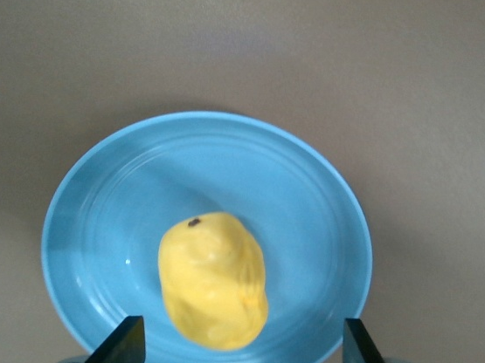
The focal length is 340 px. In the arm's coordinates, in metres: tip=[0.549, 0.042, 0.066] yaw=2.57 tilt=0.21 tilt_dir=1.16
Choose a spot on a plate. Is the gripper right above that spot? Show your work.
Plate: pixel (169, 168)
Going straight down, the gripper lands at: (247, 302)
Gap right in the image ≈ -0.045 m
Gap up in the image ≈ 0.065 m
Image right, in the arm's axes = (cos(yaw), sin(yaw)) = (cos(2.57), sin(2.57)) = (-0.841, 0.541)
Image up, in the arm's axes = (-sin(yaw), cos(yaw)) = (-0.541, -0.841)
Move = gap right · image right + gap up · image up = -0.045 · (-0.841, 0.541) + 0.065 · (-0.541, -0.841) = (0.003, -0.079) m
New position = tip + move = (0.549, 0.042) + (0.003, -0.079) = (0.552, -0.037) m
Distance to move = √(0.003² + (-0.079)²) = 0.079 m
Lined up (within 0.02 m)? 0.079 ≥ 0.02, so no
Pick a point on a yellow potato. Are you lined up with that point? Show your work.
Yellow potato: pixel (211, 270)
Going straight down, the gripper lands at: (247, 302)
Gap right in the image ≈ -0.017 m
Gap up in the image ≈ 0.021 m
Image right, in the arm's axes = (cos(yaw), sin(yaw)) = (cos(2.57), sin(2.57)) = (-0.841, 0.541)
Image up, in the arm's axes = (-sin(yaw), cos(yaw)) = (-0.541, -0.841)
Move = gap right · image right + gap up · image up = -0.017 · (-0.841, 0.541) + 0.021 · (-0.541, -0.841) = (0.003, -0.027) m
New position = tip + move = (0.549, 0.042) + (0.003, -0.027) = (0.552, 0.015) m
Distance to move = √(0.003² + (-0.027)²) = 0.027 m
Lined up (within 0.02 m)? 0.027 ≥ 0.02, so no
